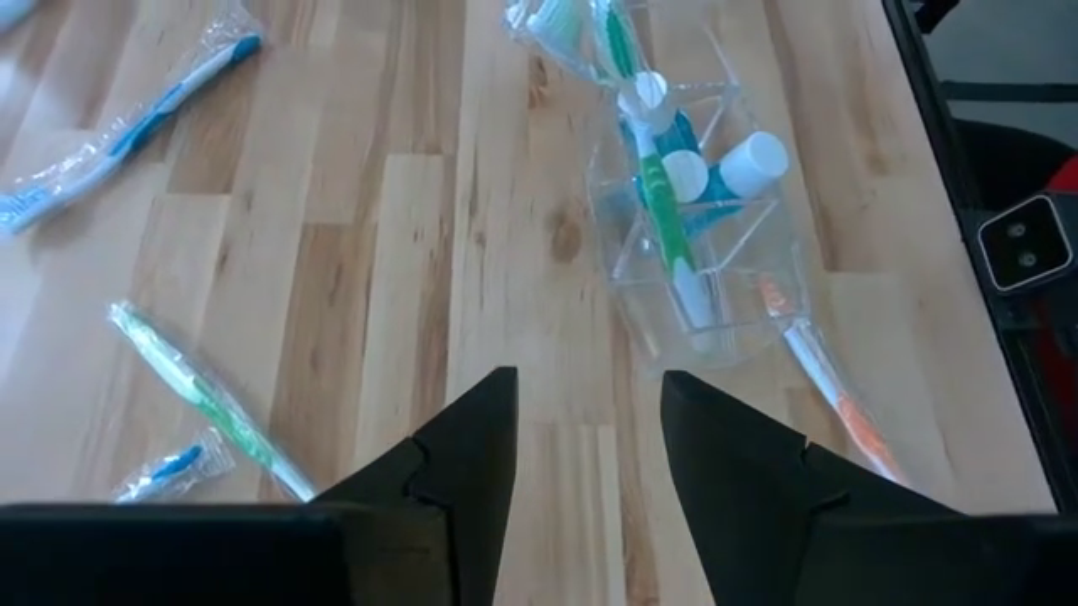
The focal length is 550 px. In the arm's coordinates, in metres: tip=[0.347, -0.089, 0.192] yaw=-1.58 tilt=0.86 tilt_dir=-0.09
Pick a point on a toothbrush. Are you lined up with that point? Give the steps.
Toothbrush: at (27, 204)
Where the gripper would land, going straight down: (534, 525)
Gap right in the image ≈ -0.283 m
Gap up in the image ≈ 0.161 m
Image right, in the arm's axes = (cos(yaw), sin(yaw)) = (cos(-1.58), sin(-1.58)) = (-0.009, -1.000)
Image up, in the arm's axes = (-sin(yaw), cos(yaw)) = (1.000, -0.009)
Move = gap right × image right + gap up × image up = -0.283 × (-0.009, -1.000) + 0.161 × (1.000, -0.009) = (0.164, 0.282) m
Goal = tip + move = (0.347, -0.089) + (0.164, 0.282) = (0.511, 0.193) m
Distance to move = √(0.164² + 0.282²) = 0.326 m
Lined up (within 0.02 m)? 0.326 ≥ 0.02, so no
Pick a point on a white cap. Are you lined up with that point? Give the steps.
White cap: at (753, 165)
Where the gripper would land, going straight down: (534, 525)
Gap right in the image ≈ 0.086 m
Gap up in the image ≈ 0.129 m
Image right, in the arm's axes = (cos(yaw), sin(yaw)) = (cos(-1.58), sin(-1.58)) = (-0.009, -1.000)
Image up, in the arm's axes = (-sin(yaw), cos(yaw)) = (1.000, -0.009)
Move = gap right × image right + gap up × image up = 0.086 × (-0.009, -1.000) + 0.129 × (1.000, -0.009) = (0.128, -0.087) m
Goal = tip + move = (0.347, -0.089) + (0.128, -0.087) = (0.475, -0.176) m
Distance to move = √(0.128² + (-0.087)²) = 0.155 m
Lined up (within 0.02 m)? 0.155 ≥ 0.02, so no
